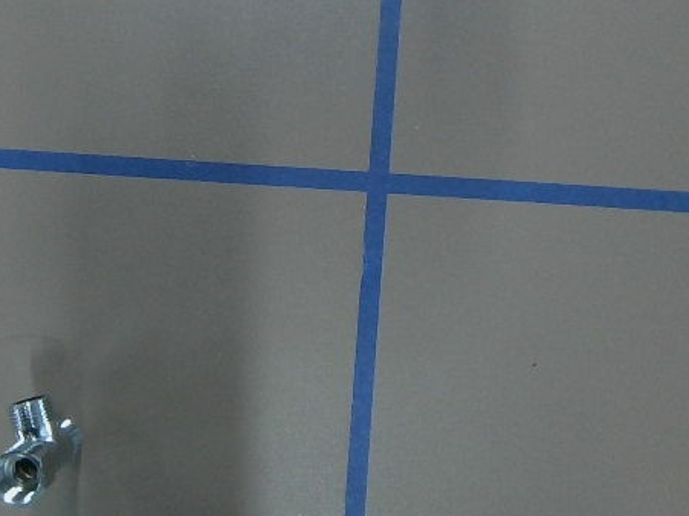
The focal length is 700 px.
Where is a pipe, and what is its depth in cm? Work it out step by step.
Position in the image: (32, 455)
Edge pixels: (20, 506), (52, 409)
Apparent size = sqrt((52 - 20)^2 + (506 - 409)^2) = 102 px
Actual size: about 4.4 cm
Distance = focal length * actual size / apparent size = 700 * 4.4 / 102 = 30.2 cm
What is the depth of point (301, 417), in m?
0.353
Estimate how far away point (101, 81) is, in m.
0.359
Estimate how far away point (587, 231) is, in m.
0.343
